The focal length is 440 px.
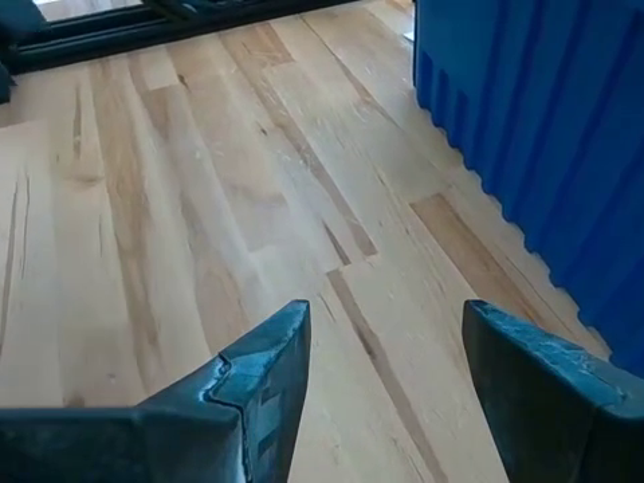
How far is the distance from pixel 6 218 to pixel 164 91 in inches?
7.65

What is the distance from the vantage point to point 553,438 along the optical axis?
65 millimetres

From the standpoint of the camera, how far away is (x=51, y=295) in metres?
0.31

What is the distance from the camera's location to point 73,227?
0.35 metres

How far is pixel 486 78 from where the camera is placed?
0.28m

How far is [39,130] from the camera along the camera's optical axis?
432mm

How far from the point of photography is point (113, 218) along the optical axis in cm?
35.4

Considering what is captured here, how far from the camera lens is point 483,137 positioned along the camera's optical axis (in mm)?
323

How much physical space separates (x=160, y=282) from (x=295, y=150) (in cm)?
16.5

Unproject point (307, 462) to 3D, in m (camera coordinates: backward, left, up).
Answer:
(-0.233, 0.007, -0.119)

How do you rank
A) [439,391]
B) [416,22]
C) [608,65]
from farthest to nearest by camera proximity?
[416,22]
[439,391]
[608,65]

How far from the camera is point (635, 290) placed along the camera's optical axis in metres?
0.21

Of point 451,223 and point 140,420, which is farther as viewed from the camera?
point 451,223

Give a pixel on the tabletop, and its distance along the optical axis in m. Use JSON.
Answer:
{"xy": [181, 228], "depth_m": 0.344}

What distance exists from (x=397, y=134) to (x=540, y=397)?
0.36 m

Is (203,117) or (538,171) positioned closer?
(538,171)

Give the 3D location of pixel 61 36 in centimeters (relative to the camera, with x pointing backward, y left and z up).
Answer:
(-52.3, 30.5, 24.0)

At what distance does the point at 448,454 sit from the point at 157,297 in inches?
8.32
